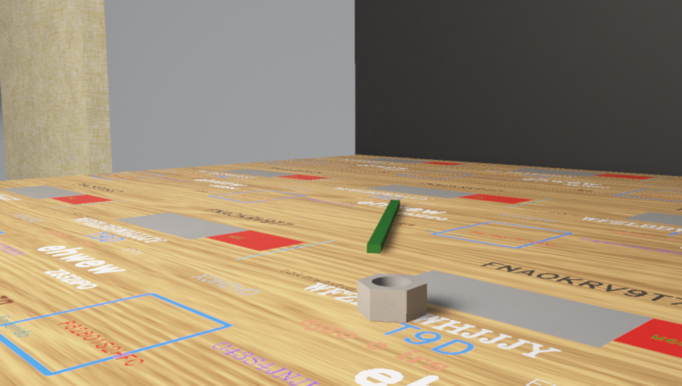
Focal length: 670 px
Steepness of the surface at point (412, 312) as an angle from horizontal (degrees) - 90 degrees
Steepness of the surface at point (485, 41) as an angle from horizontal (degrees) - 90 degrees
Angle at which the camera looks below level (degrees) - 7 degrees
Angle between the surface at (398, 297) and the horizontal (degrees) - 90 degrees
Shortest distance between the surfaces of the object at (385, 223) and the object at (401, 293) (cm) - 10.1 cm
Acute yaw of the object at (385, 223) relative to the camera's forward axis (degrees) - 8 degrees
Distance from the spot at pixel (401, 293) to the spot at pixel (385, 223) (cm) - 20.0 cm
